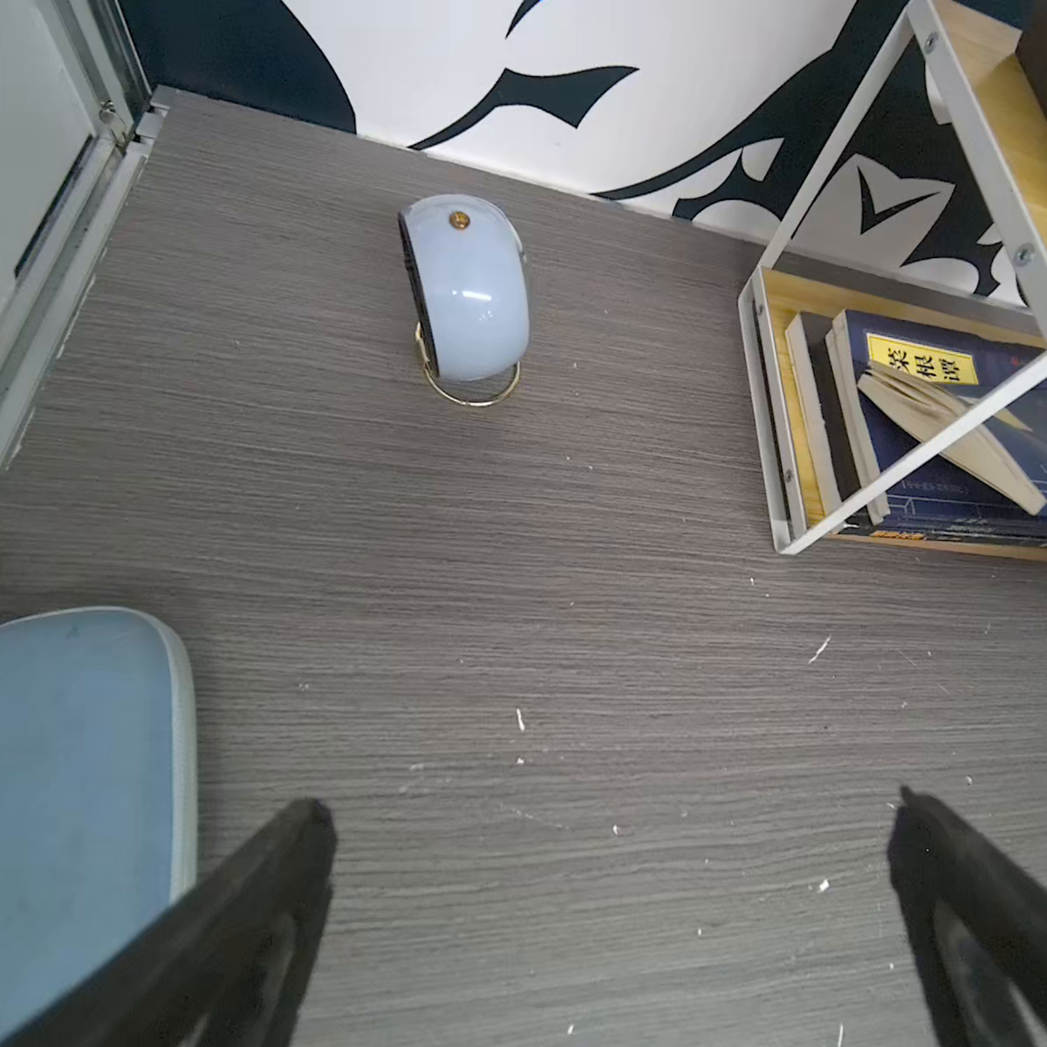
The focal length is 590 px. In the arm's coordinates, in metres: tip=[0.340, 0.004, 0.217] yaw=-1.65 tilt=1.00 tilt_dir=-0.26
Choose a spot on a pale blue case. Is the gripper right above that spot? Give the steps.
Pale blue case: at (22, 817)
Spot straight below the gripper: (484, 849)
Error right in the picture ≈ -0.157 m
Error up in the picture ≈ 0.010 m
Picture right, in the arm's axes = (cos(yaw), sin(yaw)) = (cos(-1.65), sin(-1.65)) = (-0.079, -0.997)
Picture up, in the arm's axes = (-sin(yaw), cos(yaw)) = (0.997, -0.079)
Move = error right × picture right + error up × picture up = -0.157 × (-0.079, -0.997) + 0.010 × (0.997, -0.079) = (0.022, 0.156) m
Target = tip + move = (0.340, 0.004) + (0.022, 0.156) = (0.362, 0.160) m
Length of the move = √(0.022² + 0.156²) = 0.158 m
Lined up (within 0.02 m)? 0.158 ≥ 0.02, so no
